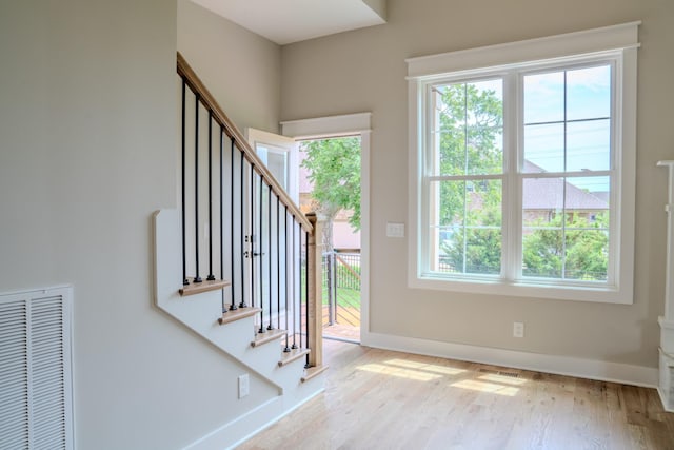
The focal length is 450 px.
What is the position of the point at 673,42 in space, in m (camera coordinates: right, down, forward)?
(2.32, -1.26, 3.10)

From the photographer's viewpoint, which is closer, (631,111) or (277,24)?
(631,111)

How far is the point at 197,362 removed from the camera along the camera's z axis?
2.22m

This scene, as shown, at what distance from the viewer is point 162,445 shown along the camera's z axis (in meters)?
2.06

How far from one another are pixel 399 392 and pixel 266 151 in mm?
2423

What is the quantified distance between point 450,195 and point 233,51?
231cm

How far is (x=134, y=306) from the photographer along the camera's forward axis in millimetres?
1913

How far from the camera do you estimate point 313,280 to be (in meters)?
3.14

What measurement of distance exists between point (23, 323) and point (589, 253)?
11.7 ft

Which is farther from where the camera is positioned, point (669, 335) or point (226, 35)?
point (226, 35)

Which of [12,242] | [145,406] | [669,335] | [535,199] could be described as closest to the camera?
[12,242]

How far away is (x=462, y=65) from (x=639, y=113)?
1342mm

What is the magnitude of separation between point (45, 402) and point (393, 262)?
2982mm

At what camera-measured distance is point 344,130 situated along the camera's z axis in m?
4.27

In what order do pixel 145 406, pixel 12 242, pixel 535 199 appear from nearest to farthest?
pixel 12 242 → pixel 145 406 → pixel 535 199

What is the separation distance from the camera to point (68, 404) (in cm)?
167

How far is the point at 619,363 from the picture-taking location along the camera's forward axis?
10.9ft

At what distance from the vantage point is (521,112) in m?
3.63

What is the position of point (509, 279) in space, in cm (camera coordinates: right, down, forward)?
(141, 45, 369)

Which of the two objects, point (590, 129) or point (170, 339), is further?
point (590, 129)

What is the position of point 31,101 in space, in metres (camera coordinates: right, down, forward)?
(-1.07, -0.43, 1.57)

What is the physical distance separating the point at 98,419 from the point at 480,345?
9.67 ft

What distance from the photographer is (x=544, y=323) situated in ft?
11.6
